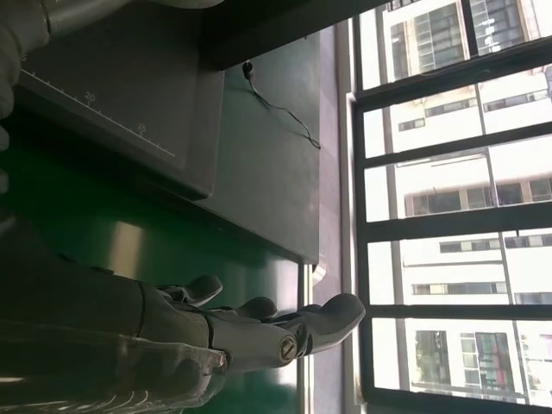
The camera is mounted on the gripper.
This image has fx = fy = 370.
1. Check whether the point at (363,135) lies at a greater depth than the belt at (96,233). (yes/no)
Yes
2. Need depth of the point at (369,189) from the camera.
6.8 feet
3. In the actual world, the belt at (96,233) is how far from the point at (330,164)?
5.4 feet
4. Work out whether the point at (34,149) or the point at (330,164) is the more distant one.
The point at (330,164)
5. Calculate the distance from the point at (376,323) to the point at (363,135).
3.4 feet
